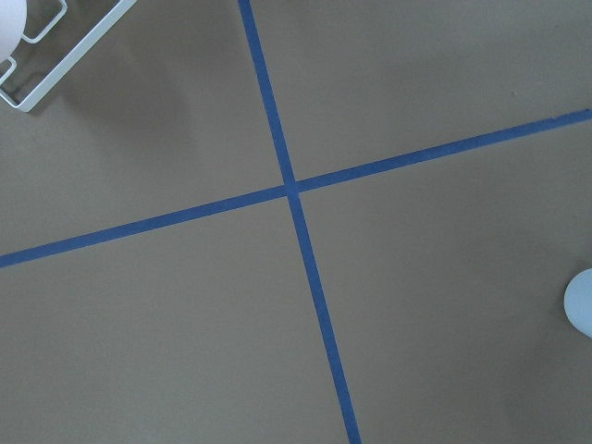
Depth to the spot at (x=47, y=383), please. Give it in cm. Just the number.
36.5

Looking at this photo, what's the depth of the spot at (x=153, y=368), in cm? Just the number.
36.6

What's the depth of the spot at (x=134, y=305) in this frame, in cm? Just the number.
36.6

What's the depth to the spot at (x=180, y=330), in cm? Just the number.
36.6

